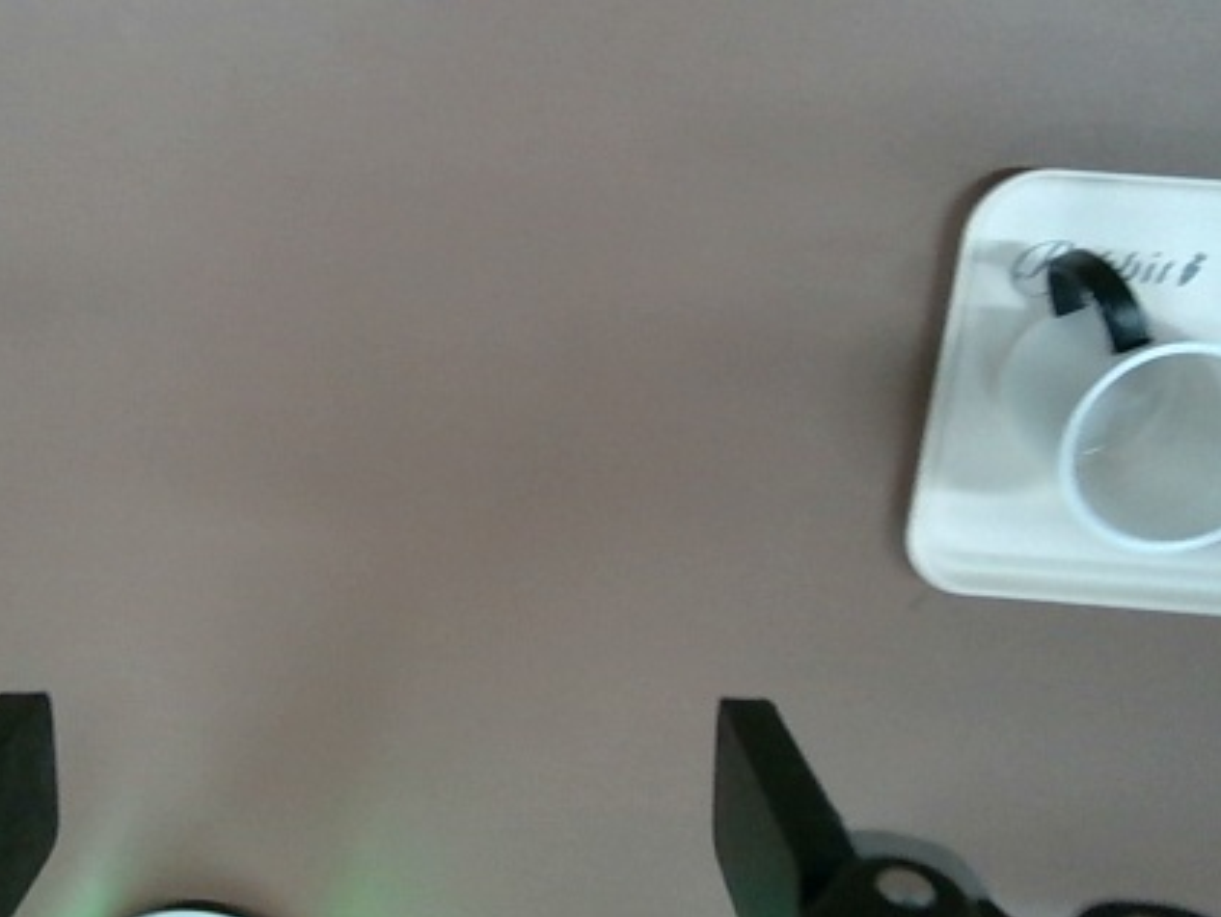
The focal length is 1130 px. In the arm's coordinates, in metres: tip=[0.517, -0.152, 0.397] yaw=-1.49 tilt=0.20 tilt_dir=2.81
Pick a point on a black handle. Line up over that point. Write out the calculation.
Black handle: at (1086, 279)
Spot straight below the gripper: (498, 240)
Gap right in the picture ≈ 0.251 m
Gap up in the picture ≈ -0.004 m
Picture right, in the arm's axes = (cos(yaw), sin(yaw)) = (cos(-1.49), sin(-1.49)) = (0.081, -0.997)
Picture up, in the arm's axes = (-sin(yaw), cos(yaw)) = (0.997, 0.081)
Move = gap right · picture right + gap up · picture up = 0.251 · (0.081, -0.997) + (-0.004) · (0.997, 0.081) = (0.016, -0.251) m
New position = tip + move = (0.517, -0.152) + (0.016, -0.251) = (0.533, -0.403) m
Distance to move = √(0.016² + (-0.251)²) = 0.252 m
Lined up already (within 0.02 m)? 0.252 ≥ 0.02, so no
